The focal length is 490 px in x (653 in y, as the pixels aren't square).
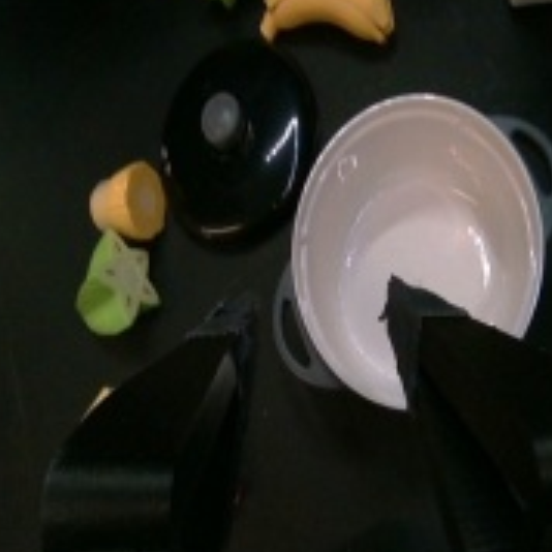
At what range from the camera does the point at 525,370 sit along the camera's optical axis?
0.088 metres

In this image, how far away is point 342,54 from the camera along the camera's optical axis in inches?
13.72

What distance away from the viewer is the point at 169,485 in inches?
2.84

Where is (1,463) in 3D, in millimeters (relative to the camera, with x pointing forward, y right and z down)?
(365, -199, 102)

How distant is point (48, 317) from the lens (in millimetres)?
382

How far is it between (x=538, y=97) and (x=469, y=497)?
10.00 inches

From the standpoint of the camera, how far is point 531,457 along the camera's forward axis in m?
0.071

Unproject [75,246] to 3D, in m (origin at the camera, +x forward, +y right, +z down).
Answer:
(0.390, -0.157, -0.018)

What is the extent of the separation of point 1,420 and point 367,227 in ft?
0.952

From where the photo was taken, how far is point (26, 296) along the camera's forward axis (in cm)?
39.5

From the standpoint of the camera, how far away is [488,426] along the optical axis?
0.277ft

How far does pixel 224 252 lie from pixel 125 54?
0.595 feet

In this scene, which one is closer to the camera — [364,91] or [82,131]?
[364,91]

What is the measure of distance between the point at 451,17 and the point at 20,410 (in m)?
0.377

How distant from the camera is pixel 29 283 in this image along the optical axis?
1.301ft

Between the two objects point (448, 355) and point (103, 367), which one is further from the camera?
point (103, 367)

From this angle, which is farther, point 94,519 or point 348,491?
point 348,491
